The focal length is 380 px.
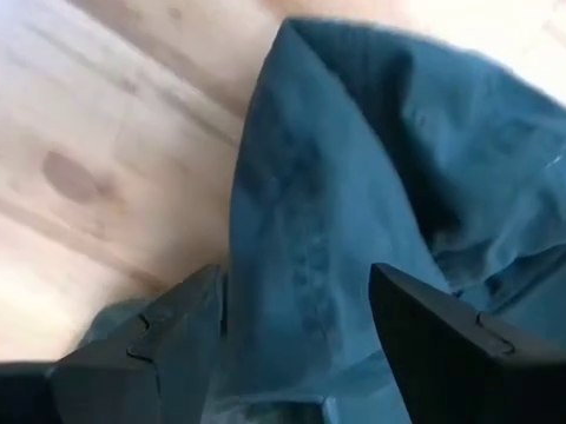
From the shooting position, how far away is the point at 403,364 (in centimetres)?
8.7

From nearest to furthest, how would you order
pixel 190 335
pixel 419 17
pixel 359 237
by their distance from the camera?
pixel 190 335 < pixel 359 237 < pixel 419 17

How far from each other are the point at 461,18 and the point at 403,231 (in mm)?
113

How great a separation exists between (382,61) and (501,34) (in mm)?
86

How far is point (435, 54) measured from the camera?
0.486ft

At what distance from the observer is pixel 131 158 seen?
174 millimetres

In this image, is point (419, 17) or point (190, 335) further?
point (419, 17)

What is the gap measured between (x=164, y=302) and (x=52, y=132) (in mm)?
130

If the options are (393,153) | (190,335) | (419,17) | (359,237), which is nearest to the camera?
(190,335)

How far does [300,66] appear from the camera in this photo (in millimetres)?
138

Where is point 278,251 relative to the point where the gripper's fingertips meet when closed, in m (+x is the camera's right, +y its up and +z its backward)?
(-0.007, 0.005, -0.025)

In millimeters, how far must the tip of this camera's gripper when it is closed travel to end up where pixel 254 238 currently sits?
33

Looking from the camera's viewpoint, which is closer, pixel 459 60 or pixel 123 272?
pixel 459 60

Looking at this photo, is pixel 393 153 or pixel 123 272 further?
pixel 123 272

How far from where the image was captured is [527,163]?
0.158 m

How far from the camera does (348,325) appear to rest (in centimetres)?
13.6

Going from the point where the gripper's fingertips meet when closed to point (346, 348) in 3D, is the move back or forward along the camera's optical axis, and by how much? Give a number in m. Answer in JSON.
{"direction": "forward", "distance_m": 0.027}

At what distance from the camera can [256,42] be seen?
0.172 meters

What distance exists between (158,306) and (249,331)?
0.226 feet

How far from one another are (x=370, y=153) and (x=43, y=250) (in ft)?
0.511

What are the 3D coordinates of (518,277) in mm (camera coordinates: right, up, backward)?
(120, -33, -199)

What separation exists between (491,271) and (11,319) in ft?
0.755

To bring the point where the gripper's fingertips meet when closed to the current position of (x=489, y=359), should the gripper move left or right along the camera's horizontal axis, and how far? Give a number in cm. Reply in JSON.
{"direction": "right", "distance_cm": 2.6}

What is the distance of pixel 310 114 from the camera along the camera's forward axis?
0.438ft

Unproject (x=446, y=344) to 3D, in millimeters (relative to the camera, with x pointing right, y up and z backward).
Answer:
(30, -24, -70)

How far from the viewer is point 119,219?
179mm

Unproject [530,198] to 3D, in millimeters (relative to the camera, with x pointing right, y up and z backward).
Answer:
(101, 6, -160)
